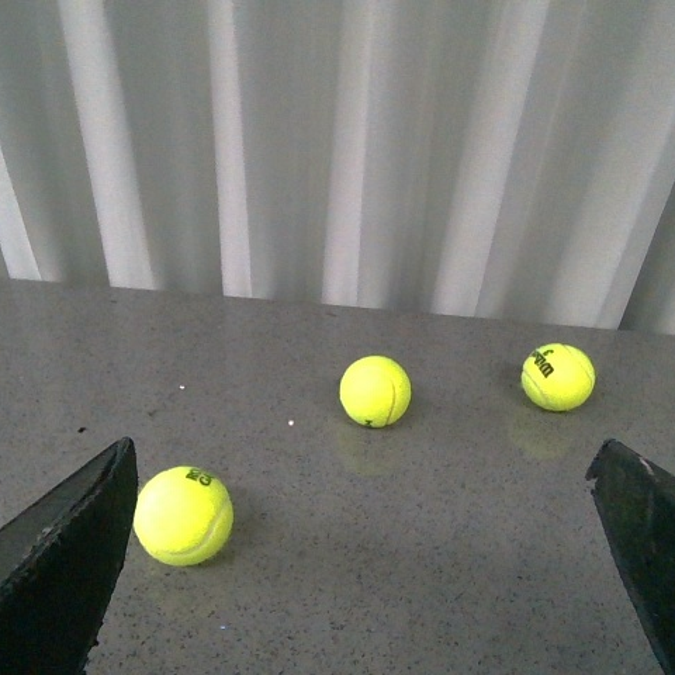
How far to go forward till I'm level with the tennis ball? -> 18.5 centimetres
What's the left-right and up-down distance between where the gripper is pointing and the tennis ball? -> 9.1 centimetres left / 21.0 centimetres down
